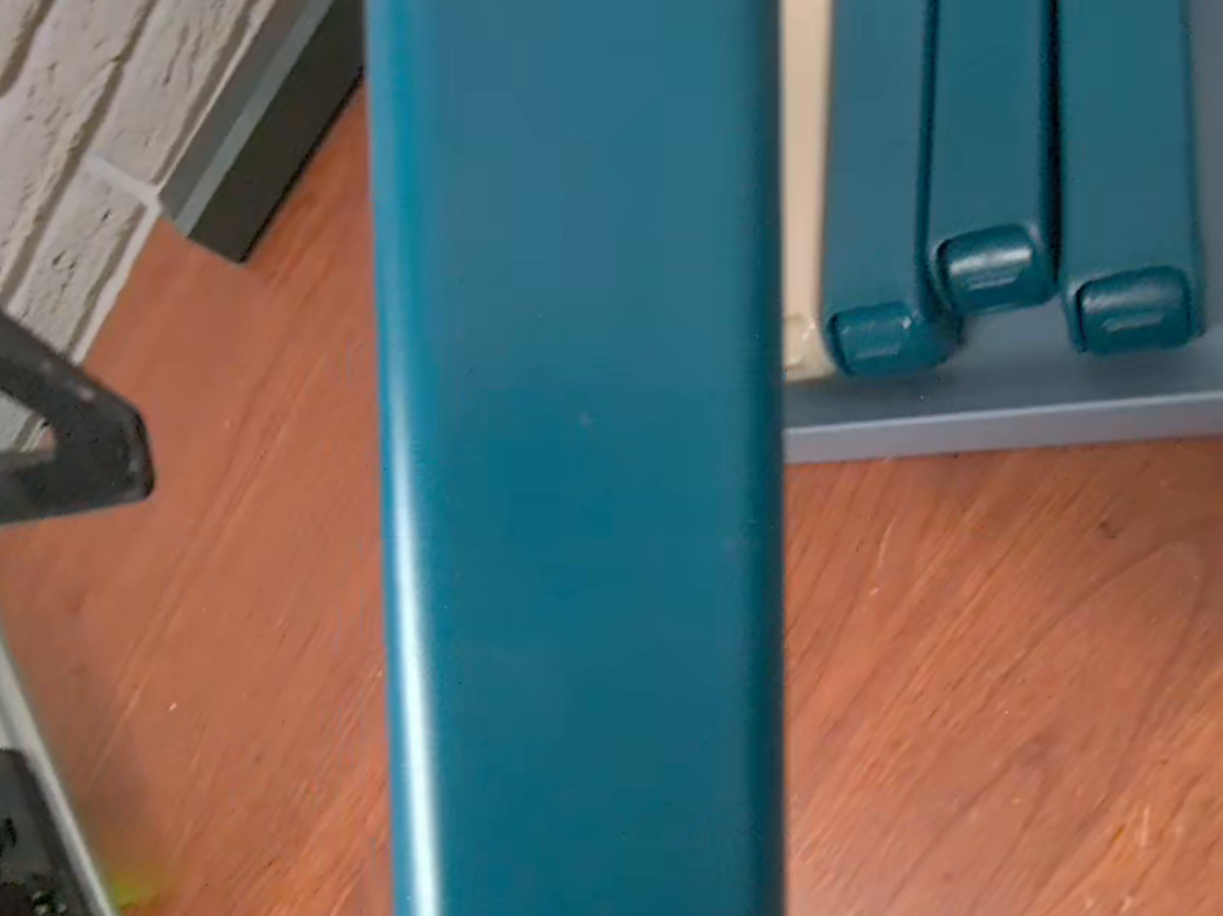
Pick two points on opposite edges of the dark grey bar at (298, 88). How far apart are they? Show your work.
Real span ≈ 5.0 cm
Edges: (245, 56), (341, 114)
Span in pixels = √((341 - 245)² + (114 - 56)²) = 112 px
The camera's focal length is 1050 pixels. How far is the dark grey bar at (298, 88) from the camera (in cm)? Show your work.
Distance from the camera = focal length · real span / span in pixels = 1050 · 5.0 / 112 = 46.9 cm
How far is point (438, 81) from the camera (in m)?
0.066
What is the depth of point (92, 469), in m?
0.160
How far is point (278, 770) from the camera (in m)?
0.414
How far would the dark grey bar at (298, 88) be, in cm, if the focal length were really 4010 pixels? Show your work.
Distance from the camera = focal length · real span / span in pixels = 4010 · 5.0 / 112 = 179.0 cm
